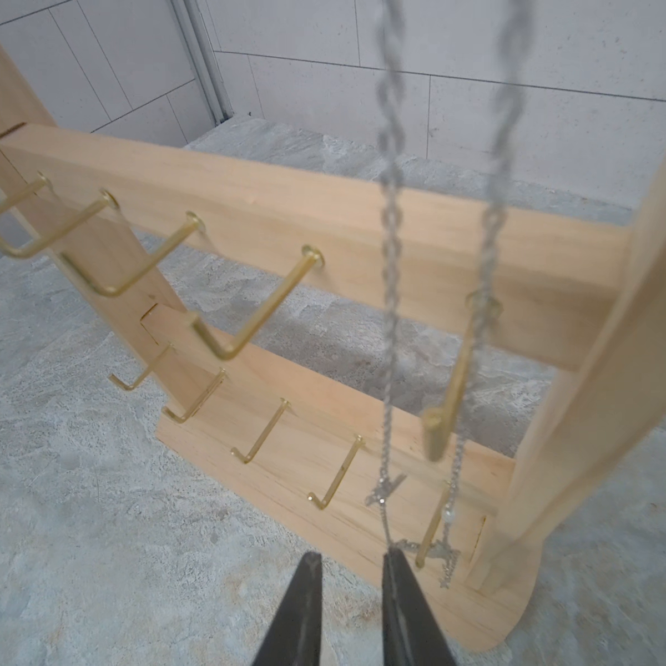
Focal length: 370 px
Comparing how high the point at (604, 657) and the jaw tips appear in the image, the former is lower.
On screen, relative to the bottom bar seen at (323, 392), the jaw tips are lower.
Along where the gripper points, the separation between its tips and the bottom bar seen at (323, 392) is 7.5 cm.
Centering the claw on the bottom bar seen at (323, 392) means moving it 1.3 cm to the left and 0.1 cm up.
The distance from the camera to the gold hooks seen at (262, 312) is 8.5 cm.
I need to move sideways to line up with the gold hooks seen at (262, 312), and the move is 2.1 cm to the left.
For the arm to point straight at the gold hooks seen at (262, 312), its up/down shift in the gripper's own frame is 5.8 cm up.
